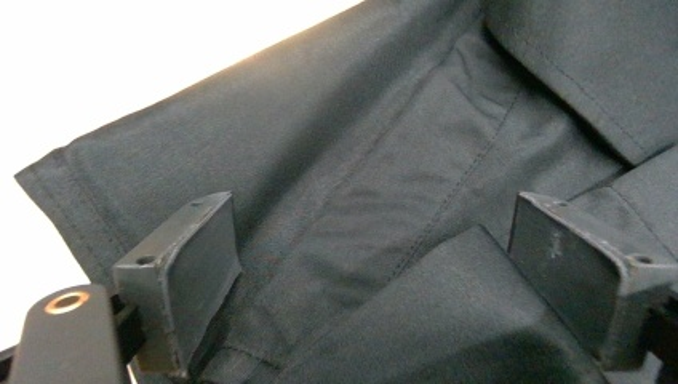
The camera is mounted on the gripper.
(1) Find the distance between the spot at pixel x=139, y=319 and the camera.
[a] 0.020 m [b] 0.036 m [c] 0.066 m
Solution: c
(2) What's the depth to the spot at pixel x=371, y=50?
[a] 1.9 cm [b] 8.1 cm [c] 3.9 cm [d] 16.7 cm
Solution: d
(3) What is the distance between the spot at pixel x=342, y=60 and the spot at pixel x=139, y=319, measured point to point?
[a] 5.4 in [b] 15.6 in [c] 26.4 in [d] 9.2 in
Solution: a
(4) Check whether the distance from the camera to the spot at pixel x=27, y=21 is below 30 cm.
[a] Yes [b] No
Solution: a
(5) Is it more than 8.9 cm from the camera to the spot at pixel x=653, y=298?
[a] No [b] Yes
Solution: a
